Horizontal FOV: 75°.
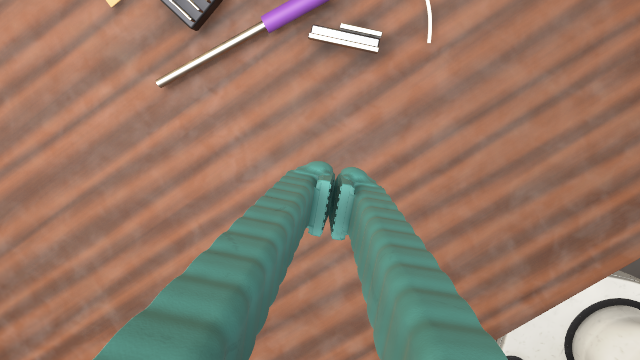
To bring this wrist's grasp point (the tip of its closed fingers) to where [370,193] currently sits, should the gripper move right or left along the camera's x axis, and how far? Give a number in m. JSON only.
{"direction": "right", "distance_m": 0.023}

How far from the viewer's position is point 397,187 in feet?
2.123

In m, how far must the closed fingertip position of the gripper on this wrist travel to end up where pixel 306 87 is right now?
0.356

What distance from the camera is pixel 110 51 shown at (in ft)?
2.056

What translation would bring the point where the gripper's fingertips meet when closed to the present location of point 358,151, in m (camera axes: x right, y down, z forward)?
(0.050, -0.057, 0.336)

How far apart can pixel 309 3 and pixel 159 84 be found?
0.246 metres

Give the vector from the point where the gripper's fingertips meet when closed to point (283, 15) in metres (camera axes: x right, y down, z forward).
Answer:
(-0.059, -0.241, 0.279)

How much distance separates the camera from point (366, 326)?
0.694 meters

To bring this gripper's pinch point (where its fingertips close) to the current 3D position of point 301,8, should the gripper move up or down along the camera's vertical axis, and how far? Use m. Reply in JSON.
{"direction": "up", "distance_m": 0.251}

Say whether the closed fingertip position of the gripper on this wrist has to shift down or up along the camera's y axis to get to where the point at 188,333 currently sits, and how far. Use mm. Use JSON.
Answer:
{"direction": "down", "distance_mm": 19}

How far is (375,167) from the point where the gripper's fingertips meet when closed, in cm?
35.0

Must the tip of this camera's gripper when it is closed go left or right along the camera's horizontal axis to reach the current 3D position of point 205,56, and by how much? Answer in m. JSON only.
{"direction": "left", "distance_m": 0.173}

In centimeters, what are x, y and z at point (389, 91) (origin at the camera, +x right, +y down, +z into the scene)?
(10.3, -13.1, 62.0)

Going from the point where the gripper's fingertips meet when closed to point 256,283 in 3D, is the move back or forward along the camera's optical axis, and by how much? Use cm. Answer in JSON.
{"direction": "back", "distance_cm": 18.0}

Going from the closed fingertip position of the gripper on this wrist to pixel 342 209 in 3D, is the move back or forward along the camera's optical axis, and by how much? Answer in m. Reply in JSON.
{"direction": "back", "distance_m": 0.034}

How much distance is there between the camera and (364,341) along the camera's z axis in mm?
699

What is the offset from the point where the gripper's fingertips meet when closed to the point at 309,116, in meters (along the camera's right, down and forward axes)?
(-0.024, -0.109, 0.329)

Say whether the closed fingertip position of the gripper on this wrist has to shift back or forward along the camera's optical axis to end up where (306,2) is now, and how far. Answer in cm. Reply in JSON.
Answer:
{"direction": "forward", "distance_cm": 27.5}

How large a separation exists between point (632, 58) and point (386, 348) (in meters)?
0.667
